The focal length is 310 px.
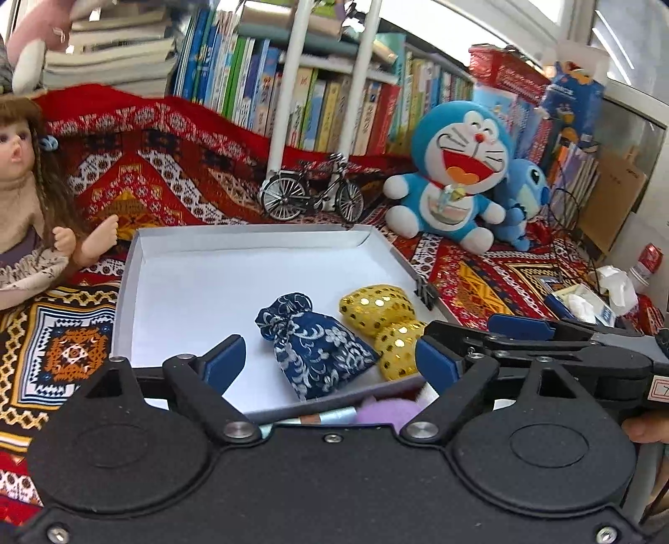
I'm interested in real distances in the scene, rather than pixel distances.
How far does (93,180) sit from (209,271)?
0.732 feet

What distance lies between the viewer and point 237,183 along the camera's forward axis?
0.45 meters

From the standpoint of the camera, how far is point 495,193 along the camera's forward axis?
600 mm

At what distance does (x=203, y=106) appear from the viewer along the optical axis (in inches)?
14.00

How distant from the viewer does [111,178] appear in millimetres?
328

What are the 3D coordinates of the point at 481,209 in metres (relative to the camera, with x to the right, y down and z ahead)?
(0.260, -0.096, 0.496)

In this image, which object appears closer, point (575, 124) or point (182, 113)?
point (182, 113)

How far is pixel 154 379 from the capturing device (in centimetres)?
8.1

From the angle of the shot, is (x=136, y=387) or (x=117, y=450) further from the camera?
(x=136, y=387)

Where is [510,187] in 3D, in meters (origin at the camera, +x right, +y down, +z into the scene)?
(0.358, -0.154, 0.542)

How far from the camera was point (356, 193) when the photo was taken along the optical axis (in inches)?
19.74

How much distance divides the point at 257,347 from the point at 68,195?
25.5cm

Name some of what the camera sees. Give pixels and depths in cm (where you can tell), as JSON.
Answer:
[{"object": "gold sequinned bow-shaped cushion", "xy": [385, 318], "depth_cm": 27.0}, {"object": "shallow white box", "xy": [201, 276], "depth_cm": 30.3}, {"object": "blue cat plush", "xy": [456, 168], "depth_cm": 43.0}, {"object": "model bicycle", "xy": [312, 195], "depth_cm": 45.8}, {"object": "navy floral pouch", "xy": [318, 347], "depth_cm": 22.6}, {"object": "doll", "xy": [29, 201]}]

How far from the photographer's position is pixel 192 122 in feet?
1.16

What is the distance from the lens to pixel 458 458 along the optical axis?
48 mm

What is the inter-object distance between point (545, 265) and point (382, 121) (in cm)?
44.8

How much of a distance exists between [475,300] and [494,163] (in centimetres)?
21.4

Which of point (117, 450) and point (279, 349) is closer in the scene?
point (117, 450)
